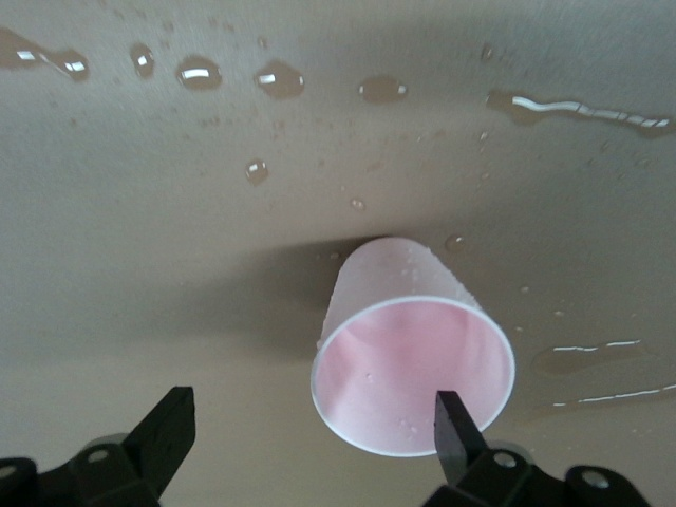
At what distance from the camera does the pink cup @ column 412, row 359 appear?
21.1 cm

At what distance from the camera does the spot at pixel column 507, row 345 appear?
14.8 cm

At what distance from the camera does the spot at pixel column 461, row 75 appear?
18.4 cm

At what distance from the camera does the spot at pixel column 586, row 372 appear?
25.8 cm

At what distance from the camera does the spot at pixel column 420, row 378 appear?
20.1 cm

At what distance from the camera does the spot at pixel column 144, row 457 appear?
11.5 cm

